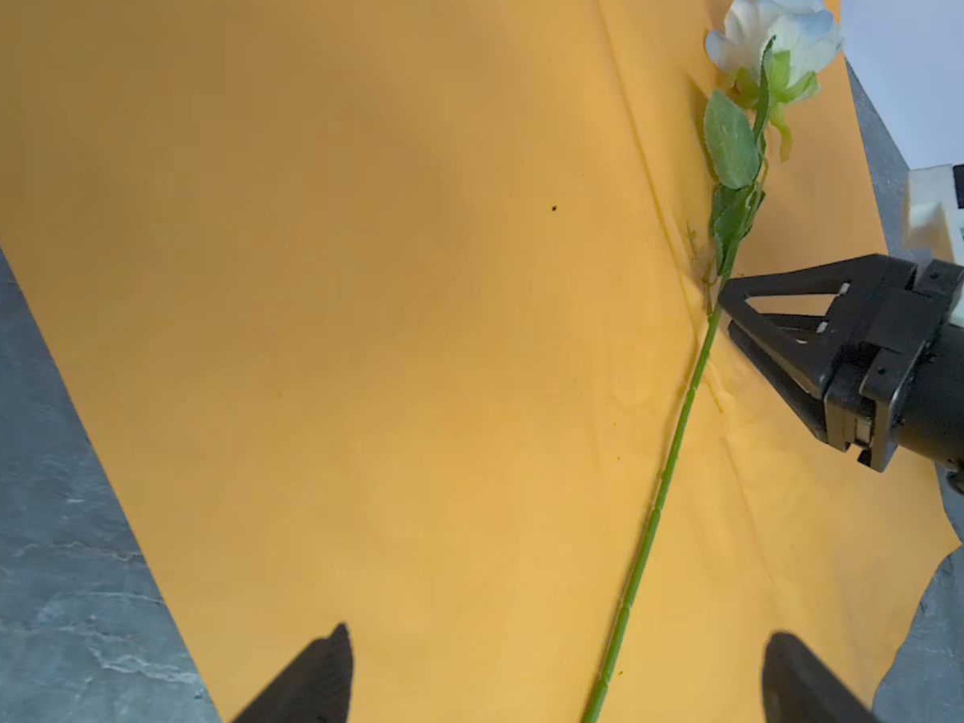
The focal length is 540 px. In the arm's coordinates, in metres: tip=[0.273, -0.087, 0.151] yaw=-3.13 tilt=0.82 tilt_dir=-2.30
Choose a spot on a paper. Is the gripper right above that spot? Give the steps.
Paper: at (322, 128)
Going straight down, the gripper lands at: (320, 540)
Offset right in the image ≈ -0.005 m
Offset up in the image ≈ 0.151 m
Image right, in the arm's axes = (cos(yaw), sin(yaw)) = (cos(-3.13), sin(-3.13)) = (-1.000, -0.012)
Image up, in the arm's axes = (-sin(yaw), cos(yaw)) = (0.012, -1.000)
Move = offset right × image right + offset up × image up = -0.005 × (-1.000, -0.012) + 0.151 × (0.012, -1.000) = (0.007, -0.151) m
Goal = tip + move = (0.273, -0.087) + (0.007, -0.151) = (0.280, -0.238) m
Length of the move = √(0.007² + (-0.151)²) = 0.151 m
Lined up (within 0.02 m)? 0.151 ≥ 0.02, so no
